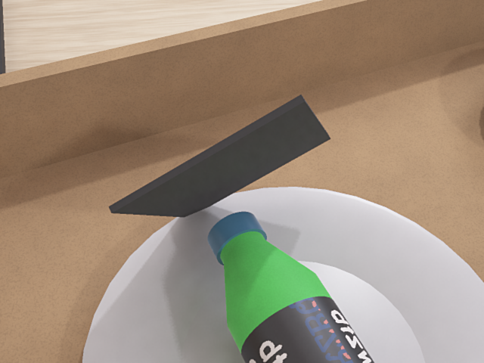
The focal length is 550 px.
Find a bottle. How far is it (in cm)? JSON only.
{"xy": [277, 301], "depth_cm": 24.9}
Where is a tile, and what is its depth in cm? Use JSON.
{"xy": [229, 164], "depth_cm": 26.7}
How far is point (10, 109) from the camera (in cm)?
33.8
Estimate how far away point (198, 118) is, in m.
0.413
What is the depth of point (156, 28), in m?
0.502
